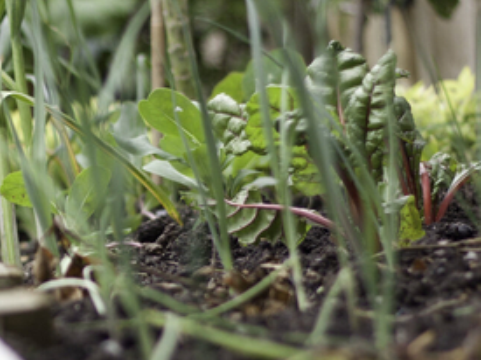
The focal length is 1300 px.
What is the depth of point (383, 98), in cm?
130.7
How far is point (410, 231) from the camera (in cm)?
131.2
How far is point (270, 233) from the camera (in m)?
1.370
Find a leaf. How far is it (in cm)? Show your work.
Location: (174, 116)
Endpoints: (144, 98), (203, 137)
Apparent span = sqrt((203 - 144)^2 + (137 - 98)^2) = 71 px
Real span: about 7.5 cm
Depth = focal length * real span / apparent span = 1300 * 7.5 / 71 = 137.3 cm
